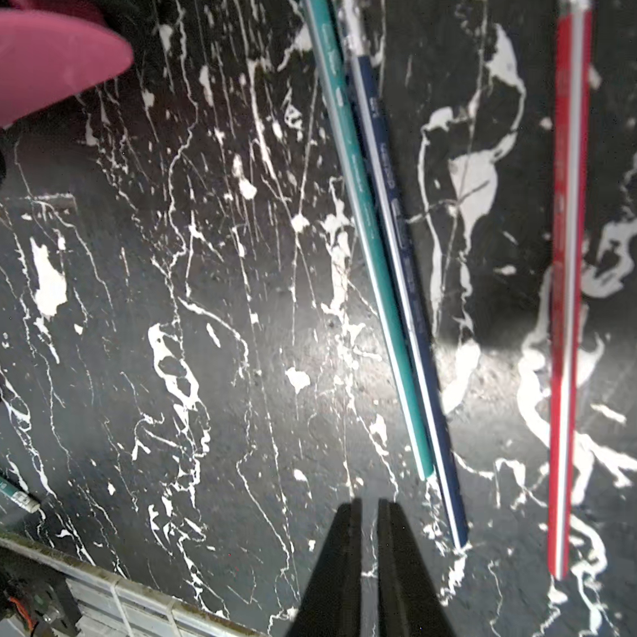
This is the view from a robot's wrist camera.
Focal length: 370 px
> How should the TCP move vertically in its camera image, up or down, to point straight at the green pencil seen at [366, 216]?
up
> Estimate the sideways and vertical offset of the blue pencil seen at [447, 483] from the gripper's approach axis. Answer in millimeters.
right 29 mm, down 34 mm
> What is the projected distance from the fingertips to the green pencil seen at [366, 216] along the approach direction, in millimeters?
approx. 57 mm
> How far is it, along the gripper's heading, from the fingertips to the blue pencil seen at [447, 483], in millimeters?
approx. 40 mm
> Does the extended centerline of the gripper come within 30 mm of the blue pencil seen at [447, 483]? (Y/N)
N
